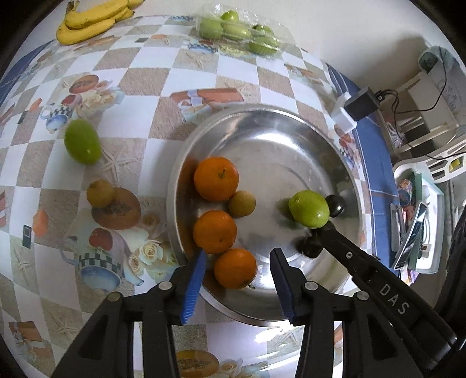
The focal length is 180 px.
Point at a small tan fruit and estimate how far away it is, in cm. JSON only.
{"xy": [241, 203], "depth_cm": 15.9}
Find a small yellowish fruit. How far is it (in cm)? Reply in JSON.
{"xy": [100, 192], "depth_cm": 12.0}
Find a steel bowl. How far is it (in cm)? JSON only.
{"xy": [344, 174], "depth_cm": 21.1}
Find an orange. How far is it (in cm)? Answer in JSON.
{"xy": [235, 268], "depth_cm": 13.6}
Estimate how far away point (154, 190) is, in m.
0.156
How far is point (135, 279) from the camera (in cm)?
13.3
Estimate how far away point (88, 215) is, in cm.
12.8
